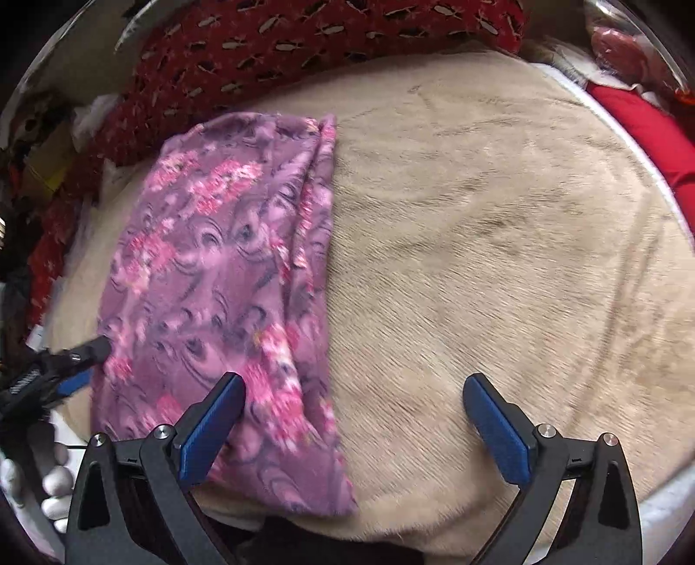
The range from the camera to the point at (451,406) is 11.2 centimeters.
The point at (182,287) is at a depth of 13.1 centimeters.
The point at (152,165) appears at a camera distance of 40.4 centimeters.
